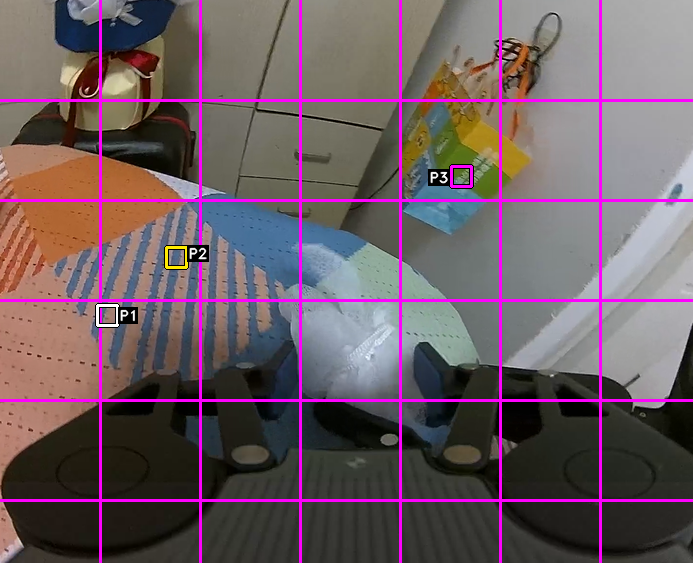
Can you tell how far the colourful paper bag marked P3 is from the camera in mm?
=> 496 mm.
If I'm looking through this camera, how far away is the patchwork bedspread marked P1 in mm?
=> 164 mm.
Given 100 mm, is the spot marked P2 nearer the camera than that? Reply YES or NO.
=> NO.
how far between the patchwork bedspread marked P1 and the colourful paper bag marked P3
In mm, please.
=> 478 mm.
